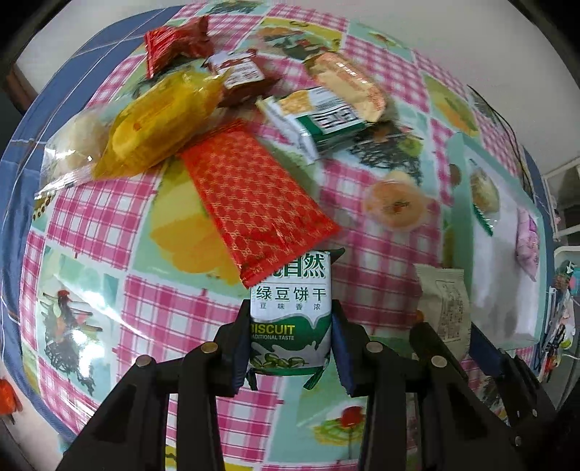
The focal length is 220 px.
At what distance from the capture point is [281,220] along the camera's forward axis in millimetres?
118

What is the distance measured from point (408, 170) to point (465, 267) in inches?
4.04

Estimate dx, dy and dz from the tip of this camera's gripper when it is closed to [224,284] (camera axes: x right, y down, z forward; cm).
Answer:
(-4.1, -1.2, 0.6)

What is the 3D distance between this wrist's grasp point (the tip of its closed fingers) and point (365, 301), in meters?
0.058

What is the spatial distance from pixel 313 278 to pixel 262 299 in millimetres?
27

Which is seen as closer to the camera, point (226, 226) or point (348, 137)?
point (226, 226)

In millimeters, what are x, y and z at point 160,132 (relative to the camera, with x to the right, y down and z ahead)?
(-83, -75, 112)

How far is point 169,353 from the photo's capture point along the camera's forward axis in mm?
121

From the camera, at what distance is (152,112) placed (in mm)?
102

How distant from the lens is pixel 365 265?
15.4 cm

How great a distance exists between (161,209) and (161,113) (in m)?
0.067

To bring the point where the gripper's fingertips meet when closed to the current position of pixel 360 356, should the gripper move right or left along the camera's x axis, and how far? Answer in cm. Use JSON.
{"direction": "right", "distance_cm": 2.7}

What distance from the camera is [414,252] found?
164 millimetres

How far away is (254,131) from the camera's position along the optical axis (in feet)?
0.515

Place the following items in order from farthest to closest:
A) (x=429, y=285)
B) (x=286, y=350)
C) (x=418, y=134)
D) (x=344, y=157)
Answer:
(x=418, y=134) → (x=344, y=157) → (x=429, y=285) → (x=286, y=350)

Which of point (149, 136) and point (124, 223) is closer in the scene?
point (149, 136)

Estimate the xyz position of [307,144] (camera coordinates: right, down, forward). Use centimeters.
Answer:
(1.2, -6.9, 13.5)

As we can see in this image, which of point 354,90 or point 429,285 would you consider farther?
point 354,90

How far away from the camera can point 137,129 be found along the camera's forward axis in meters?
0.102

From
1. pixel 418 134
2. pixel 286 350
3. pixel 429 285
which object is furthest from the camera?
pixel 418 134

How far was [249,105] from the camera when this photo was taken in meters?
0.161

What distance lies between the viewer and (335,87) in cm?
15.8

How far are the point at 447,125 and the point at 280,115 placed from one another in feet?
0.753

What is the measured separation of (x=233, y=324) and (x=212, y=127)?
0.148 metres

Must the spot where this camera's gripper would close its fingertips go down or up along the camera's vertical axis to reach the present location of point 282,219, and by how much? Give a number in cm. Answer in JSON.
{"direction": "up", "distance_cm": 5.0}

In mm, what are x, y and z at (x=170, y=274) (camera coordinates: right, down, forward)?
(-78, 17, 132)

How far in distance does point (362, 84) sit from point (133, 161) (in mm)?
186
